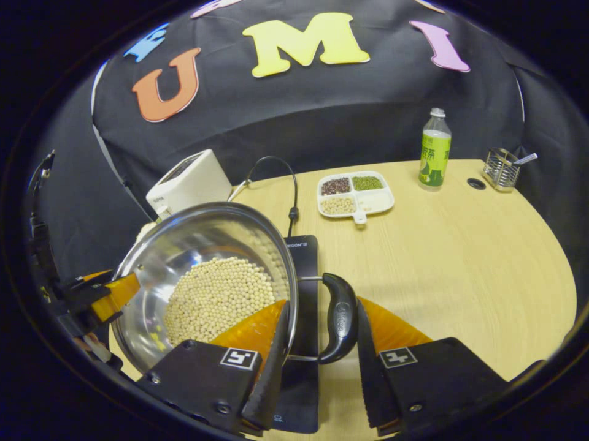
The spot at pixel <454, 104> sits 15.3 in from the camera.
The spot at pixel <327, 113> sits 20.0 in from the camera.
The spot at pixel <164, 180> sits 15.1 in from the camera.
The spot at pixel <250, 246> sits 9.1 in from the camera.
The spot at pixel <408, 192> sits 15.4 in from the camera.
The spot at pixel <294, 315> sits 4.5 in from the camera.
